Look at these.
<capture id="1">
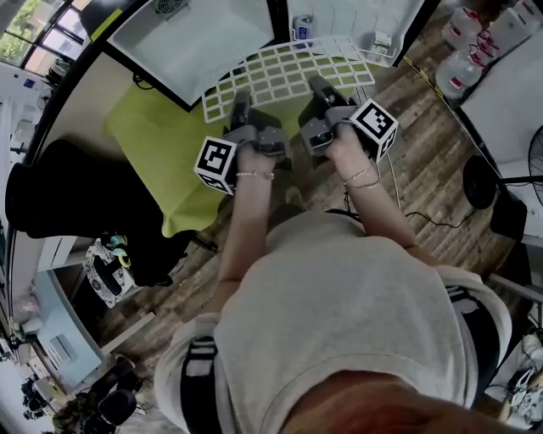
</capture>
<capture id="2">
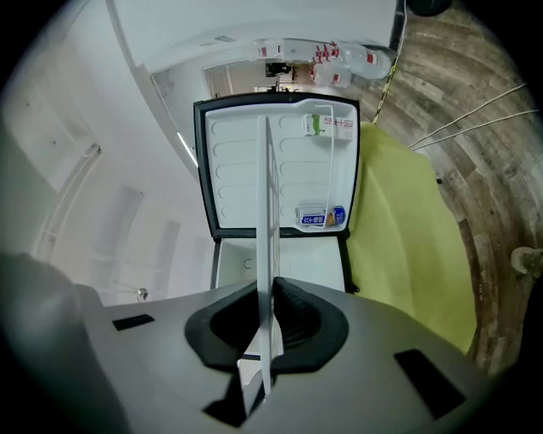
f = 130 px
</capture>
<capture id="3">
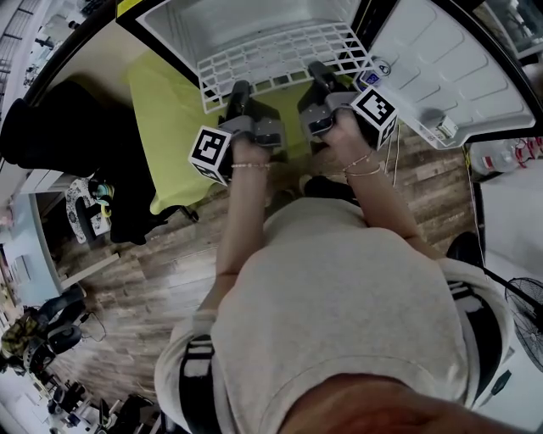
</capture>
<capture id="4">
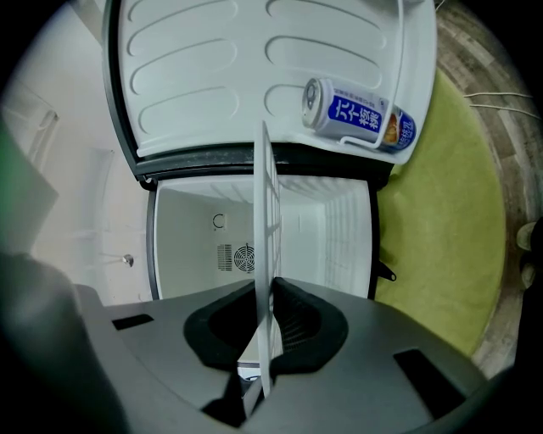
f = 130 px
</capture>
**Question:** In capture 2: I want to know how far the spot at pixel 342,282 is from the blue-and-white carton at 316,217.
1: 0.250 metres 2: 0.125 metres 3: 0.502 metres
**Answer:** 1: 0.250 metres

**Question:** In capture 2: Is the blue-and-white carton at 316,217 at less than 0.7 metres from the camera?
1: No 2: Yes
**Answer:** 2: Yes

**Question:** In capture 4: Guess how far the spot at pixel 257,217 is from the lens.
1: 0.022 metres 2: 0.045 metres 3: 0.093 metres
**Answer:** 3: 0.093 metres

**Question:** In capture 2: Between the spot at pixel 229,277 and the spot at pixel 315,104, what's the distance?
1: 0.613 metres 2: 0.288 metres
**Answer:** 1: 0.613 metres

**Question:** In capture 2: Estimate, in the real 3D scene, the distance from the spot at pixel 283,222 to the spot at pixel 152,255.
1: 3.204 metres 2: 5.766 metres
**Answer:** 1: 3.204 metres

